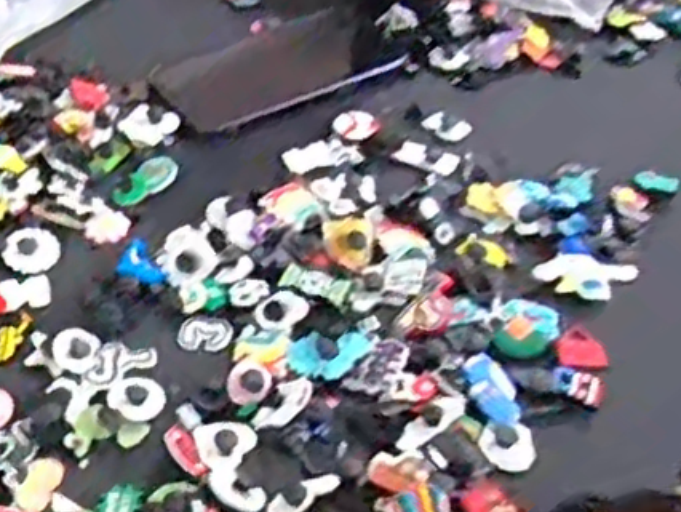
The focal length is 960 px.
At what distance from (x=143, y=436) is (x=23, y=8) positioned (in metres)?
0.353

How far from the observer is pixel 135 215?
1.774ft

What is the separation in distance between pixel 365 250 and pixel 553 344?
0.109 meters

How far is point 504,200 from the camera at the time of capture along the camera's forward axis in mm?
580

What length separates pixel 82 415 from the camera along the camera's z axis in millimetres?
431

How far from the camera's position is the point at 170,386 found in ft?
1.492

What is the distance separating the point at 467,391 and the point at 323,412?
71 millimetres

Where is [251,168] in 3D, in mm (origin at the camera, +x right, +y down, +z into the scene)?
(-54, -51, 580)

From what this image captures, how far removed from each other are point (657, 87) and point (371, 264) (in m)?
0.281

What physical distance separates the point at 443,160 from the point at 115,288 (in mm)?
220

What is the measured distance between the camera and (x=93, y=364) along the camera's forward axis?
45.3 centimetres

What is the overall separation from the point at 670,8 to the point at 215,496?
0.542m

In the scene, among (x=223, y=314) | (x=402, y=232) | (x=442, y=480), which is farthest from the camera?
(x=402, y=232)

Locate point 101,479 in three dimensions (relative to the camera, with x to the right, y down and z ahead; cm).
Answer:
(-10.5, 9.9, 41.1)

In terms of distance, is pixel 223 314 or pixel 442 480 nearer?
pixel 442 480

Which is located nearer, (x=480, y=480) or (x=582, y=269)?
(x=480, y=480)

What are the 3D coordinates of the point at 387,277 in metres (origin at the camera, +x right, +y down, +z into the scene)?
(0.024, 0.012, 0.520)

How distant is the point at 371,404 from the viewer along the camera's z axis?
18.09 inches

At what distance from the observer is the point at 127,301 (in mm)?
488

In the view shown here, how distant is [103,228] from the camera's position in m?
0.527

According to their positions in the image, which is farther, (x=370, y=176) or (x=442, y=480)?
(x=370, y=176)

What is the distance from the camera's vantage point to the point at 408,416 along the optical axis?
45.9 cm

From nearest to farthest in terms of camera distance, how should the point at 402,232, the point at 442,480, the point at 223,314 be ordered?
the point at 442,480, the point at 223,314, the point at 402,232
